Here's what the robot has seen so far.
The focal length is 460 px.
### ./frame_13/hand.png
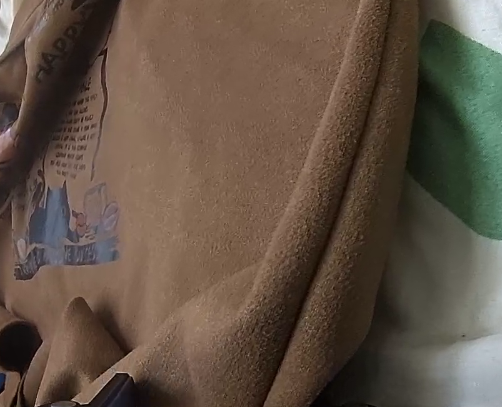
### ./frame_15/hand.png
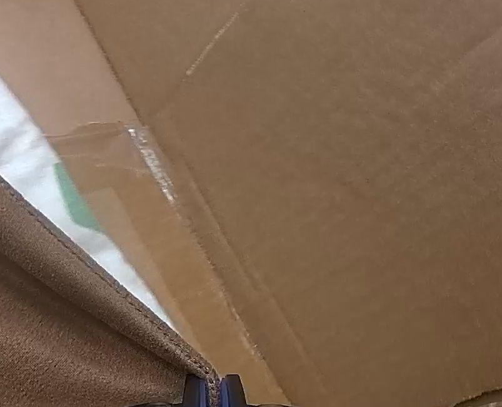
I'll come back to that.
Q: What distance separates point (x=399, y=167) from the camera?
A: 16.5 cm.
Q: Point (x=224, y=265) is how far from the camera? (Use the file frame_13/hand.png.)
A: 15.4 cm.
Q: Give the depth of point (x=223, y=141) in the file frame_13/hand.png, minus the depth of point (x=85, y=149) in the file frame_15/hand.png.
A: -7.3 cm.
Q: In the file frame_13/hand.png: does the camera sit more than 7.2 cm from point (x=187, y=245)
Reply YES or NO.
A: YES.
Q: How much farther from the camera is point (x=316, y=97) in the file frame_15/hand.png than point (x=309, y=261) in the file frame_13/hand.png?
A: 8.8 cm.
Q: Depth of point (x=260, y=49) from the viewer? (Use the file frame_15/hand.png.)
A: 19.3 cm.
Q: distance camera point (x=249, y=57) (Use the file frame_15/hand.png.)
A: 19.8 cm.
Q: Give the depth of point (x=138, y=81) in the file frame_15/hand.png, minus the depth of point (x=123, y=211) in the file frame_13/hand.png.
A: 3.8 cm.
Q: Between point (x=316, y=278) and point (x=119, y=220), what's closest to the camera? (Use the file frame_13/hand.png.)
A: Point (x=316, y=278).
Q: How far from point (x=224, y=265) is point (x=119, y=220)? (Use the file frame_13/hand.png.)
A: 7.8 cm.
